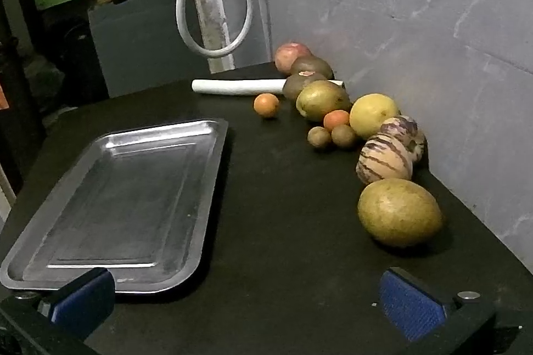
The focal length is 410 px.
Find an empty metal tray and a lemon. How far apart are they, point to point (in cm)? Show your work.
Empty metal tray: at (128, 201), depth ≈ 44.3 cm
Lemon: at (373, 116), depth ≈ 42.4 cm
Difference across the image ≈ 28.2 cm
Depth difference = 44.3 - 42.4 = 1.9 cm
Straight-line distance = sqrt(difference across the image^2 + depth difference^2) = sqrt(28.2^2 + 1.9^2) = 28.3 cm
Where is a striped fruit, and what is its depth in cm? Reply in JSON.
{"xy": [384, 159], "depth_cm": 35.1}
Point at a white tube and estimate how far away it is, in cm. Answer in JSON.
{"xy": [237, 86], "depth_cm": 63.2}
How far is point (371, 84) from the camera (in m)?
0.488
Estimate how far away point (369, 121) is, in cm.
42.8
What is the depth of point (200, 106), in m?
0.631
